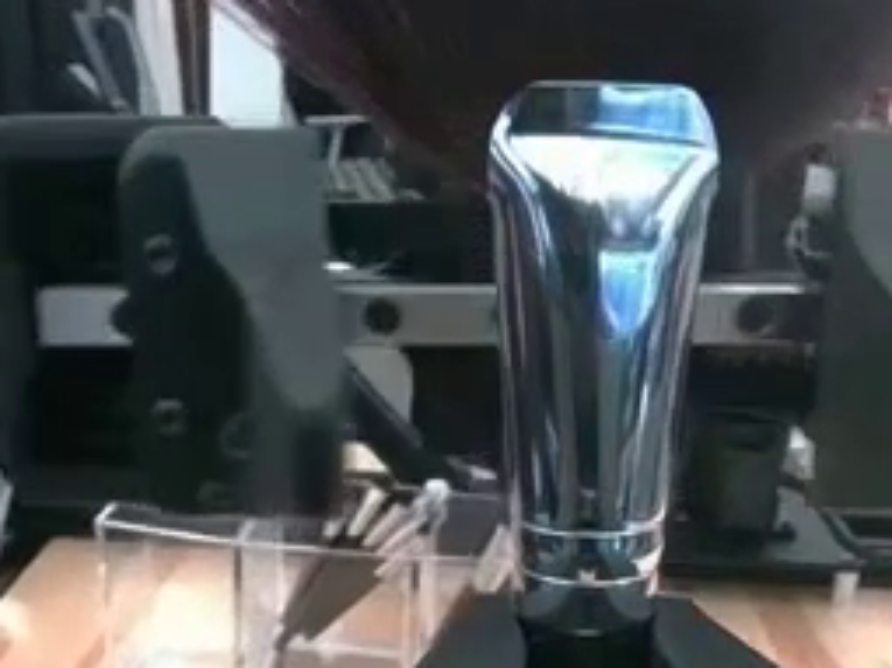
- Is it left or right that the silver ferrule needs to move in order to be horizontally centred in the image?
= left
- Is the 0.03 meters finger gap wide enough to fit the silver ferrule? (Y/N)
= Y
